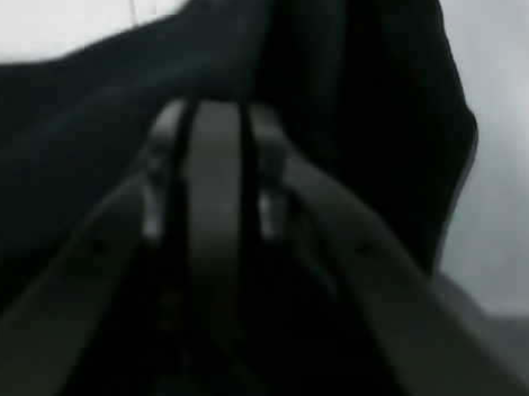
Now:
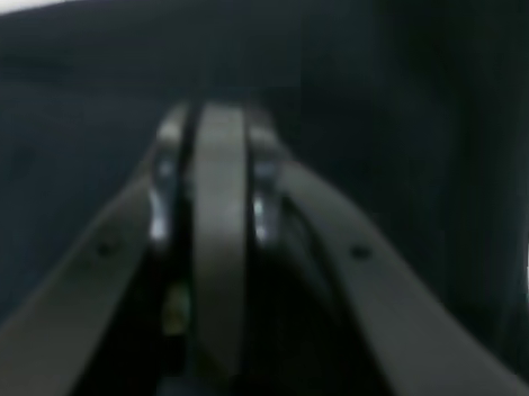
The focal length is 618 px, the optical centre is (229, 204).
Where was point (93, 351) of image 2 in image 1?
on the gripper
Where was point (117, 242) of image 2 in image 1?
on the gripper
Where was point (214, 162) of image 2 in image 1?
moved
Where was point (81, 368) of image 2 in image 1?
on the gripper
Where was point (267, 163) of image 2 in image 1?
on the gripper
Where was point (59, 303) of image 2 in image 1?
on the gripper
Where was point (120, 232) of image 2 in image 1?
on the gripper
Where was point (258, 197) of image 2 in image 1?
on the gripper
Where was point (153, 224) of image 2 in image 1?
on the gripper
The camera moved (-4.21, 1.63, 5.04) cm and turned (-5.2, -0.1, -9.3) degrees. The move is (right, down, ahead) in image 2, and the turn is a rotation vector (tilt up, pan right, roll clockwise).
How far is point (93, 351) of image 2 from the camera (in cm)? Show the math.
In image 1: it moves with the camera, so can't triangulate
Depth ≈ 6.9 cm
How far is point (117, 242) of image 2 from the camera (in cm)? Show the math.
In image 1: it moves with the camera, so can't triangulate
Depth ≈ 8.7 cm
